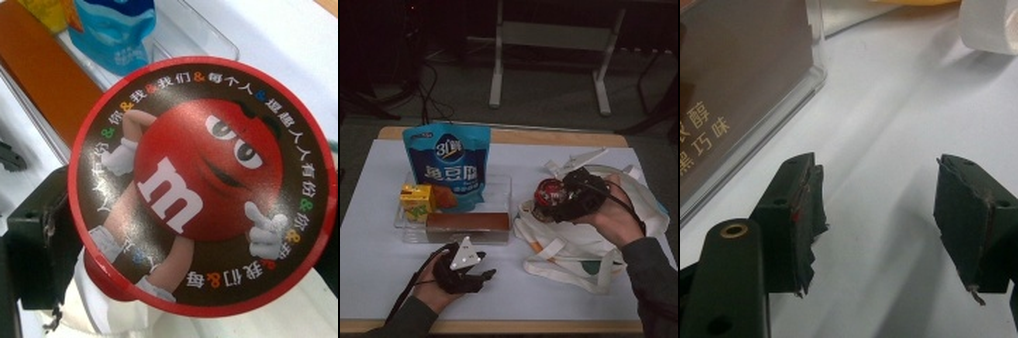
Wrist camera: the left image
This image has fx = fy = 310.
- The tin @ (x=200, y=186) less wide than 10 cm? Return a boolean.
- True
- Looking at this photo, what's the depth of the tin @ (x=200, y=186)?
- 7.8 cm from the camera.
